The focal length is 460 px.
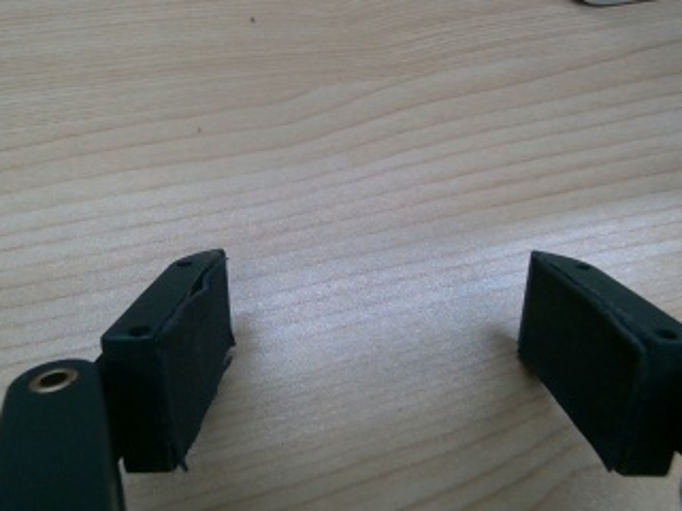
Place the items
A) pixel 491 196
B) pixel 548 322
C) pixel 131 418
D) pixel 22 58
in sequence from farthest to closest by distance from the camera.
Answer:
pixel 22 58, pixel 491 196, pixel 548 322, pixel 131 418

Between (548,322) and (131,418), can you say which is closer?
(131,418)

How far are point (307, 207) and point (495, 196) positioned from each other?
5.2 centimetres

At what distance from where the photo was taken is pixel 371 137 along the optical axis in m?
0.138

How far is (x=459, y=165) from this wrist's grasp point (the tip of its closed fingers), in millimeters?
47

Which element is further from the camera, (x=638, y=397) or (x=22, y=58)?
(x=22, y=58)

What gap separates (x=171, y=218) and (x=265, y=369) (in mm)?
50

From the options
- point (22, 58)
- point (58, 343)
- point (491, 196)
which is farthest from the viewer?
point (22, 58)

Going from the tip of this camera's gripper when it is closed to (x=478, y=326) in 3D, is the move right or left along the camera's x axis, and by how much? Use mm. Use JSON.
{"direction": "right", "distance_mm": 25}

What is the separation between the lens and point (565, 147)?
138mm

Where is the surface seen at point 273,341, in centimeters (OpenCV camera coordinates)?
(-1.6, 2.0, 10.7)

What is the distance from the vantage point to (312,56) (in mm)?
156

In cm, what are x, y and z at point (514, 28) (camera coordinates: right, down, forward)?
(6.2, -8.1, 16.5)

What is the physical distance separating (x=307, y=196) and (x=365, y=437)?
64 mm

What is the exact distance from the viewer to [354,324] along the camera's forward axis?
109 mm

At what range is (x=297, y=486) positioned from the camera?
9.2cm

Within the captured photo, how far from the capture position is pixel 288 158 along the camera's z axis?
5.27 inches

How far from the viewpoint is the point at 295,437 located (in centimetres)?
9.6

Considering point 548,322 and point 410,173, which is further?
point 410,173

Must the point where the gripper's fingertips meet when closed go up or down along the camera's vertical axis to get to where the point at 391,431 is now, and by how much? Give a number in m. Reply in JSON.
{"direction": "down", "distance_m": 0.029}

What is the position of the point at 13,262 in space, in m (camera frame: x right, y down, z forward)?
(-0.083, 0.002, 0.115)

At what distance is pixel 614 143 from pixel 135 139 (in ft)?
0.469

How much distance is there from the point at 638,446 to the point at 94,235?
12.5 centimetres

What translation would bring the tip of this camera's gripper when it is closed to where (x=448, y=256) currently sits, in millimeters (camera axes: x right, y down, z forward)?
(20, -7, 5)

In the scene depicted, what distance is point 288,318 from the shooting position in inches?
4.31

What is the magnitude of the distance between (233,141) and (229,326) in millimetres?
61

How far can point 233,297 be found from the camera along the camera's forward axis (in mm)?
112
